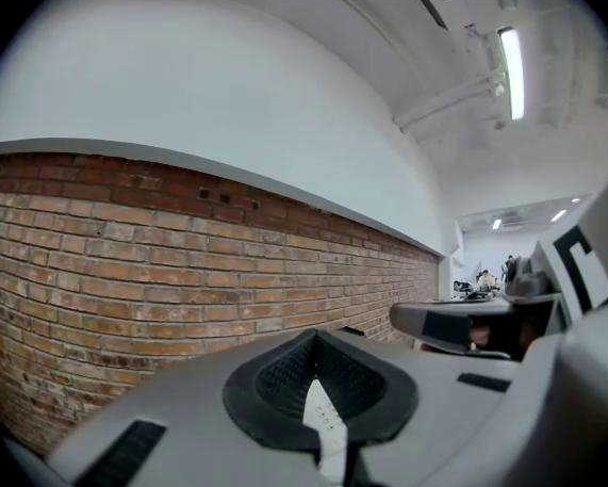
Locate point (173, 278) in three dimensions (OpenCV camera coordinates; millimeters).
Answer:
(-424, 109, 437)

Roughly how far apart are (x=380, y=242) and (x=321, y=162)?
756 mm

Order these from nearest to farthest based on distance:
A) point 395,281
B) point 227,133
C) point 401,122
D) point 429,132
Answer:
point 227,133
point 395,281
point 401,122
point 429,132

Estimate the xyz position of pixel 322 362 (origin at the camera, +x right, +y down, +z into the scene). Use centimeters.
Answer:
(1.1, 7.9, 9.1)

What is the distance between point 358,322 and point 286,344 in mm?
969

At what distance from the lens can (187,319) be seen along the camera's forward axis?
440 mm

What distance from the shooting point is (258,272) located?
0.602 meters

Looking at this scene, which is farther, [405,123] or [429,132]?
[429,132]

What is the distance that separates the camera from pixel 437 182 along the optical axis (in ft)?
7.930

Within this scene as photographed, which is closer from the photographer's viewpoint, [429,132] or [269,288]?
[269,288]

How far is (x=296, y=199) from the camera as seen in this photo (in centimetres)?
68.2

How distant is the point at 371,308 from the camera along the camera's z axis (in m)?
0.971

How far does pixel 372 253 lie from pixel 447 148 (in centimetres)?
277.1

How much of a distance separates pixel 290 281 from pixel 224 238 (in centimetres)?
31.6

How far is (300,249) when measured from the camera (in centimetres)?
72.4

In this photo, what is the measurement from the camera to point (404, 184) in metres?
1.231

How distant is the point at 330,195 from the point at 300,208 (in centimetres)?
15.6

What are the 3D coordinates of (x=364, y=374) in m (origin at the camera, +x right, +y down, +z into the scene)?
(0.028, 0.062, 0.059)

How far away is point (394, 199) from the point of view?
1.051m

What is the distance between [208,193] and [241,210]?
13.6 centimetres

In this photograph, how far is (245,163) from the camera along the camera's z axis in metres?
0.480

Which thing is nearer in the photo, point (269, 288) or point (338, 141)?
point (269, 288)

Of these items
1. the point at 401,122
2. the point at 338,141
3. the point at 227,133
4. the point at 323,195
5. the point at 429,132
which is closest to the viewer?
the point at 227,133
